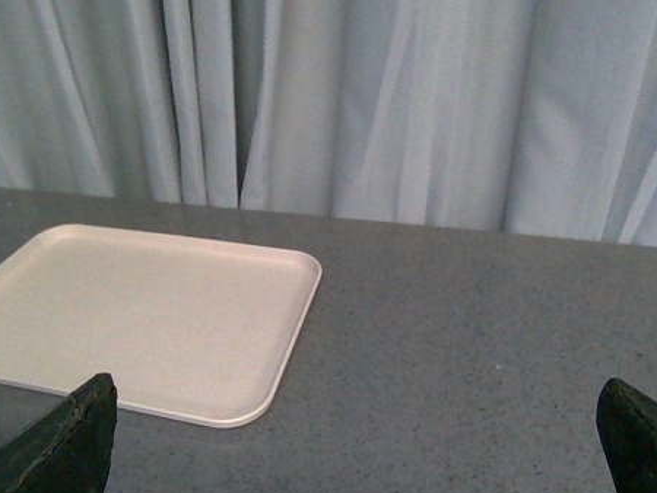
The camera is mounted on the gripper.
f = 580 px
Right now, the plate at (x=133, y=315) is 0.450m from the gripper tips.
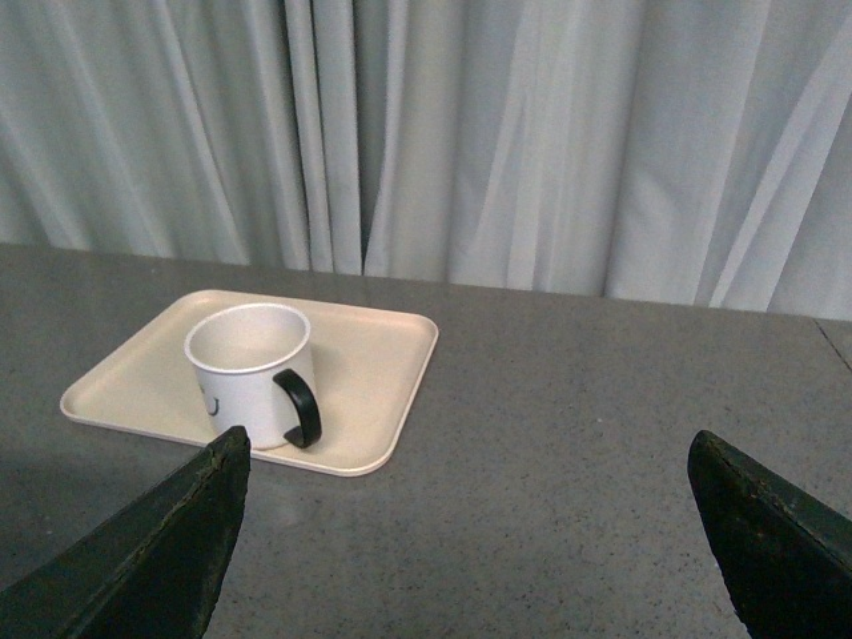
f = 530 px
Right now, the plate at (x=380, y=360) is 0.436m from the gripper tips.
